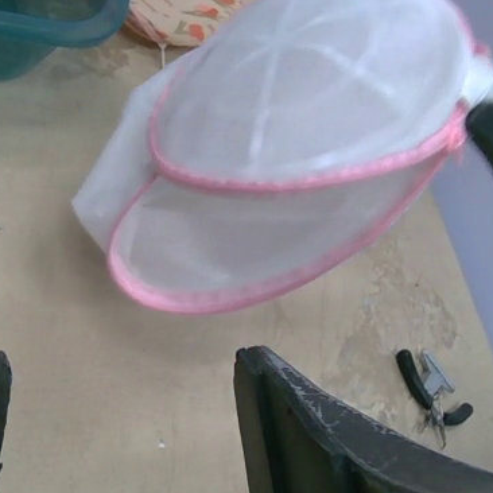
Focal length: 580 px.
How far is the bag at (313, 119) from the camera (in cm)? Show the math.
Real span ≈ 20.1 cm
Opposite edges: (110, 272), (458, 12)
Span in the image = √((458 - 110)² + (272 - 12)²) = 434 px
Depth = focal length × real span / span in the image = 580 × 20.1 / 434 = 26.9 cm
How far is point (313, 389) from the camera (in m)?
0.114
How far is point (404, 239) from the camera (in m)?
0.673
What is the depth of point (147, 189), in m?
0.289
